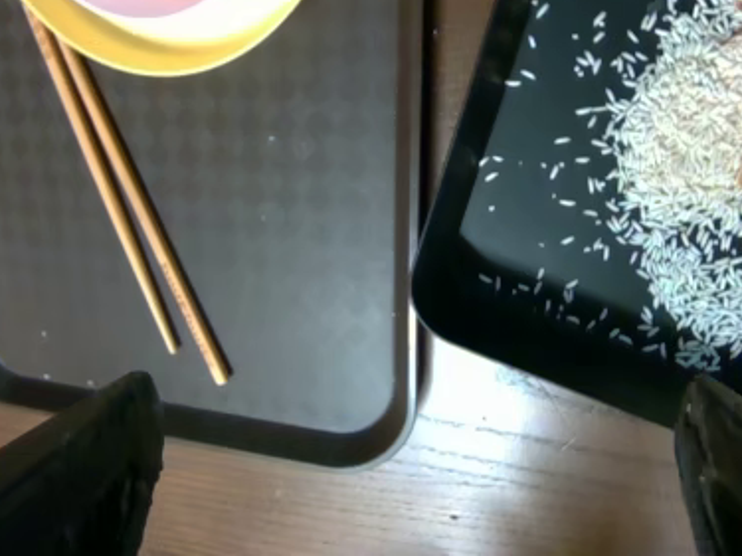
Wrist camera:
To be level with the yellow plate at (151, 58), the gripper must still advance 0.23 m.
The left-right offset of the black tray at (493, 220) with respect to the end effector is 0.04 m to the right.
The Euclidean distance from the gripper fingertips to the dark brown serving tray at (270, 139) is 0.23 m.
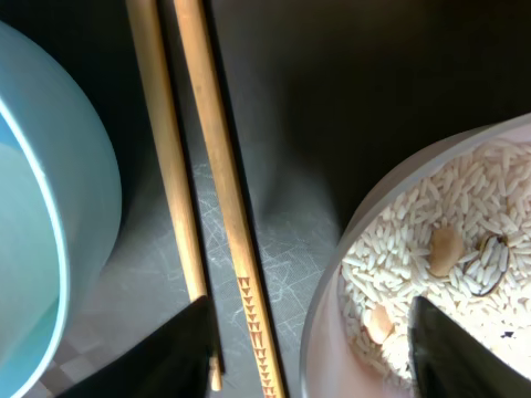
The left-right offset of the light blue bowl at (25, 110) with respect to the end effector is 0.06 m to the left.
